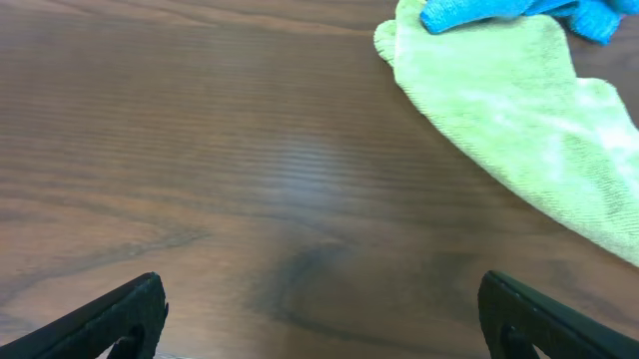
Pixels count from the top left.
Compared with the spot now at the image centre, does the blue cloth @ (593, 16) slip out of the picture earlier or later when the camera turns left?
1) earlier
2) later
Answer:
1) earlier
Which image direction, right or left, takes a centred tool toward the blue cloth @ (593, 16)?
1) right
2) left
Answer:
1) right
